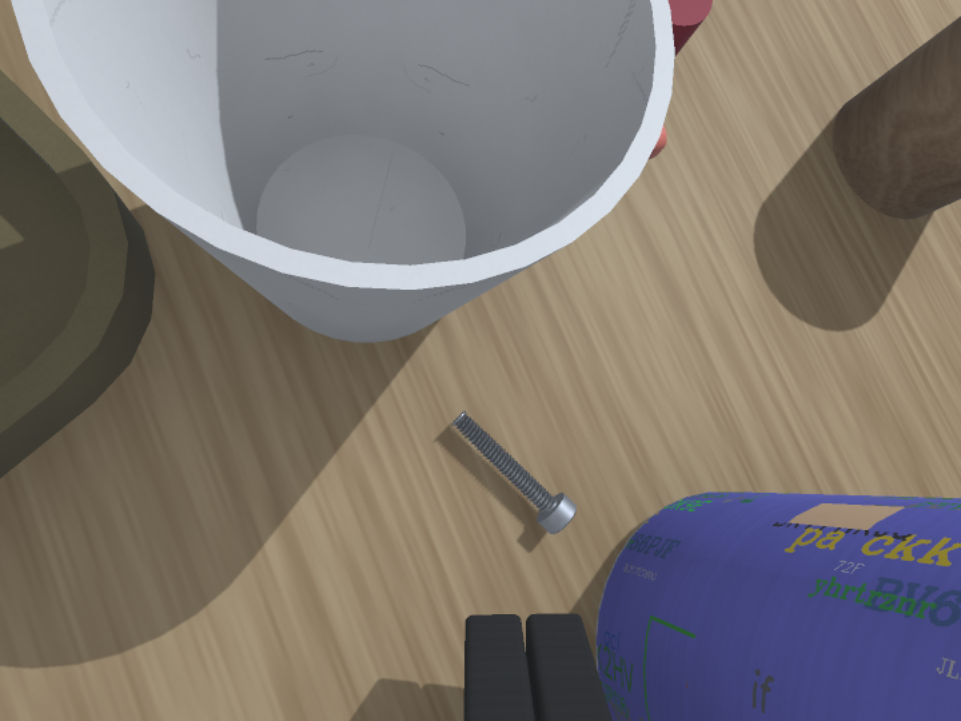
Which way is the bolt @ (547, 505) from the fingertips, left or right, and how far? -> right by 0.3 inches
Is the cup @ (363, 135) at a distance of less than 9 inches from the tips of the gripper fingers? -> yes
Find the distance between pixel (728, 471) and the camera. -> around 6.3 inches
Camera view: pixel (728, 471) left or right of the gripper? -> right
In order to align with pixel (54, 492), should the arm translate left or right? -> left
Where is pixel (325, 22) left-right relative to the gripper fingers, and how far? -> left by 1.6 inches
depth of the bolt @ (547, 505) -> around 5.5 inches
